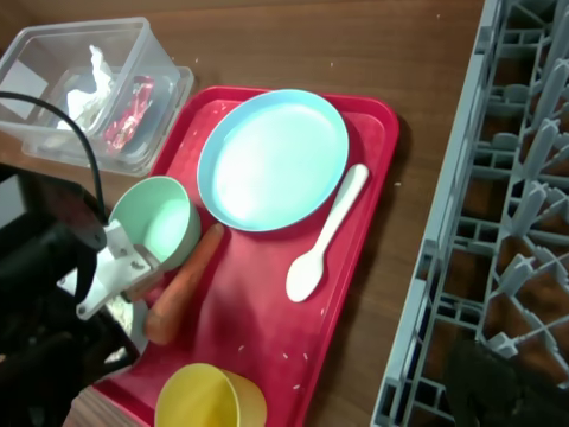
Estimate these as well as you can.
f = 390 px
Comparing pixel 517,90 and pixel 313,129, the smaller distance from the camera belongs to pixel 517,90.
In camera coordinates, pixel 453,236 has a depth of 13 inches.
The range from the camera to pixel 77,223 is 10 inches.
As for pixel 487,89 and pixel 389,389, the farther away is pixel 487,89.
